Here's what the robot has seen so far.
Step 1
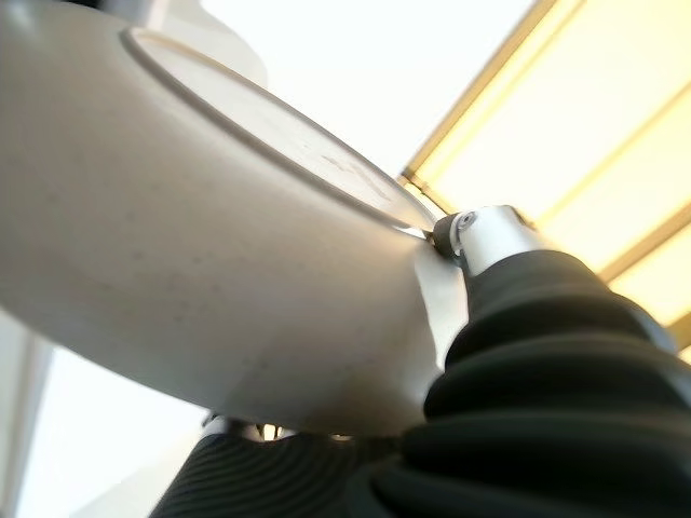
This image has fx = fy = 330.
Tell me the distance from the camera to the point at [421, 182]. 0.714m
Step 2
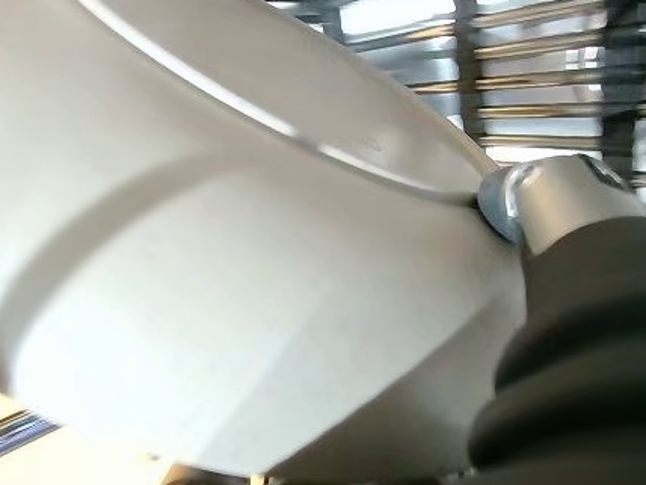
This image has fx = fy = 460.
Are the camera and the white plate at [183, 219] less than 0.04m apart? no
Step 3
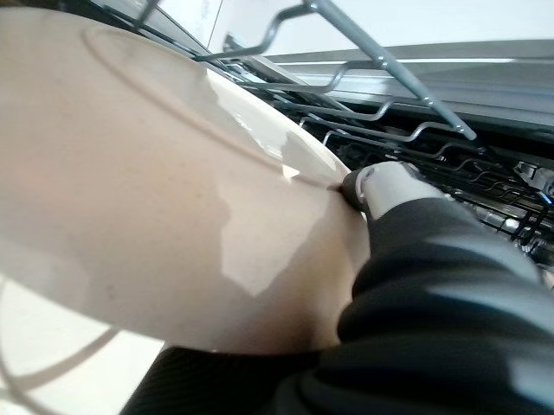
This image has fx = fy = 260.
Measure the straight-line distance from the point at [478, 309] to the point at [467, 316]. 0.002m
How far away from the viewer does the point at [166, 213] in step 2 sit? 0.071m
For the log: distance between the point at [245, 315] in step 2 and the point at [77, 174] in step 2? 0.032m
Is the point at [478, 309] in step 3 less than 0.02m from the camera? no
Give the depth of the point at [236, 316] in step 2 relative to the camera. 0.070m
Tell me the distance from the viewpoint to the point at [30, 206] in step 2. 0.068m
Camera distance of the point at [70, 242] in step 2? 0.068m
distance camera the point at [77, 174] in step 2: 0.070m
